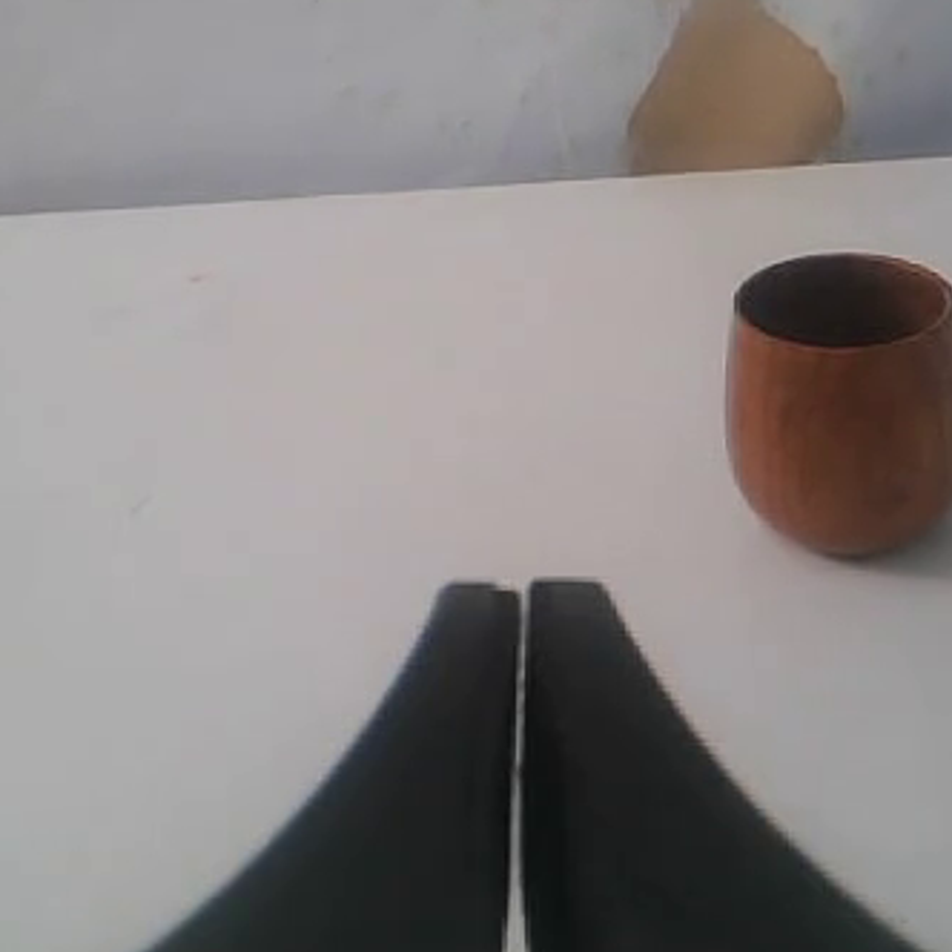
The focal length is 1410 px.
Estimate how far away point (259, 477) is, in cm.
51.3
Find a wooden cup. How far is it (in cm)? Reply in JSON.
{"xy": [847, 400], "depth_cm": 40.0}
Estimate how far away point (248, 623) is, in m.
0.437
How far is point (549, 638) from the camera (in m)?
0.105
